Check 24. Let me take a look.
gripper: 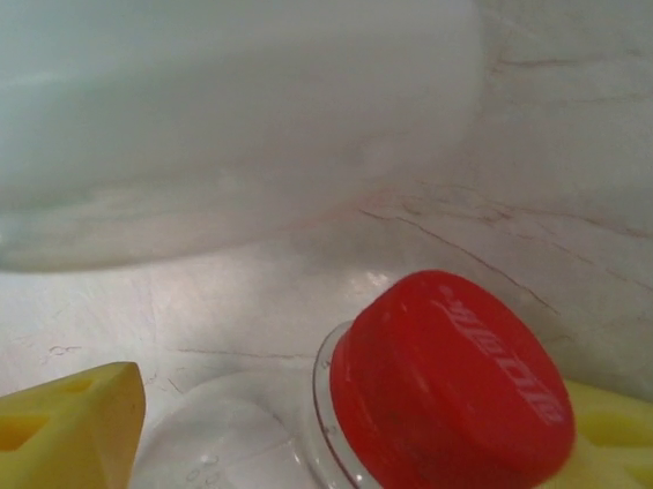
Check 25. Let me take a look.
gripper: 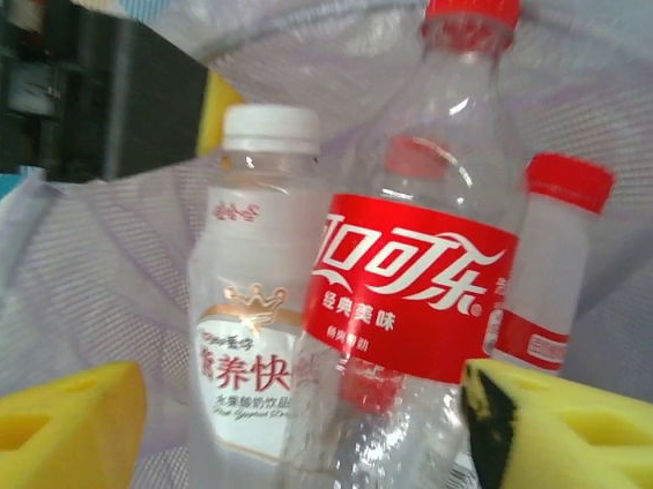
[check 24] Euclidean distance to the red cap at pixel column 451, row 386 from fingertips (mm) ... 42
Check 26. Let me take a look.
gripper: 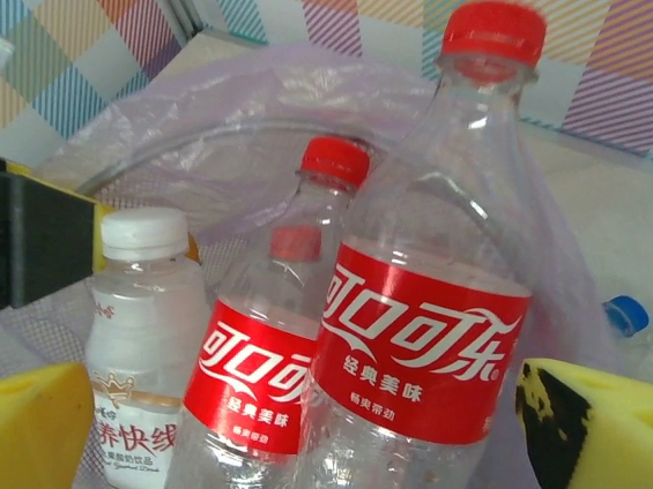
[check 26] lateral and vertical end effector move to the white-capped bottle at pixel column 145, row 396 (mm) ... left by 69, then down by 92
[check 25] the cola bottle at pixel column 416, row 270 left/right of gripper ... right
